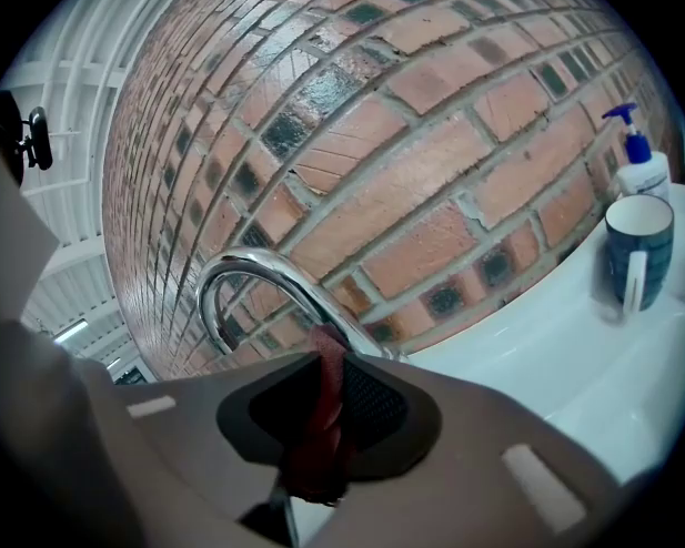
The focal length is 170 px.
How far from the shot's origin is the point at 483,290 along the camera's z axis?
14.8 cm

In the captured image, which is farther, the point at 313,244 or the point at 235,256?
the point at 313,244

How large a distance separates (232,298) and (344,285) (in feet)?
0.651

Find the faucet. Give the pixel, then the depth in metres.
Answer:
(289, 271), 0.108 metres

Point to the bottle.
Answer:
(634, 158)

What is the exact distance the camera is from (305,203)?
0.164 meters

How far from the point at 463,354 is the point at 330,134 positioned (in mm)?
289

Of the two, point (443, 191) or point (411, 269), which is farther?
point (411, 269)

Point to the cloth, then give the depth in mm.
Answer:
(324,418), 97 mm

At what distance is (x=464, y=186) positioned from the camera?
0.399 ft

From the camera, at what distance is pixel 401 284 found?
0.170 m

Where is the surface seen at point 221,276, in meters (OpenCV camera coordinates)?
(-0.097, 0.002, 0.117)

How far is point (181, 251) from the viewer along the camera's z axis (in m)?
0.251

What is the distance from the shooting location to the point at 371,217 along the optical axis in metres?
0.154

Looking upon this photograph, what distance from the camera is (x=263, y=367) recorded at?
3.01 inches

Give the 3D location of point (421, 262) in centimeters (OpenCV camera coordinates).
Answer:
(7.7, -1.1, 15.6)

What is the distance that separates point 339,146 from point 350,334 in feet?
0.543

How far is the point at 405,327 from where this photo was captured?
0.187m

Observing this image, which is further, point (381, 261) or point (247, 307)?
point (247, 307)

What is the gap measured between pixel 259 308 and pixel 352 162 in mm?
231

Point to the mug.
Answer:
(638, 246)
